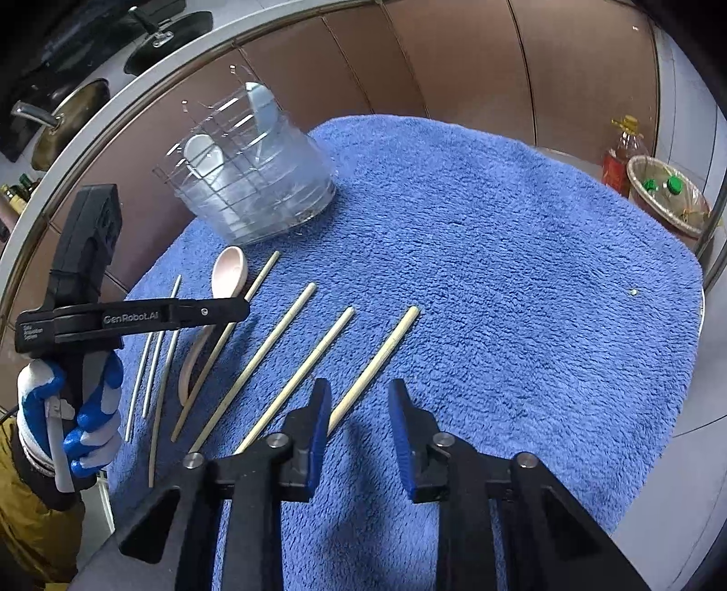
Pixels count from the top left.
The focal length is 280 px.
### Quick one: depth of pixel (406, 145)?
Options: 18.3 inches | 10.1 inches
10.1 inches

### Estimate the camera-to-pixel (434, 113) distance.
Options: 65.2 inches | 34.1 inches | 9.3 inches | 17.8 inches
34.1 inches

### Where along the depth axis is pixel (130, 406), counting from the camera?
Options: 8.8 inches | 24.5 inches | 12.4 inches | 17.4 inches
8.8 inches

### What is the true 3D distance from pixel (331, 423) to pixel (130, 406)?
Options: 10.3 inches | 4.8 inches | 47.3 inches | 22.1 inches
10.3 inches

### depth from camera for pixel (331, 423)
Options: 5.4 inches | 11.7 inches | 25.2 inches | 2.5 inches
5.4 inches

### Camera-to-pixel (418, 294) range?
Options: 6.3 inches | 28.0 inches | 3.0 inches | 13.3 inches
6.3 inches

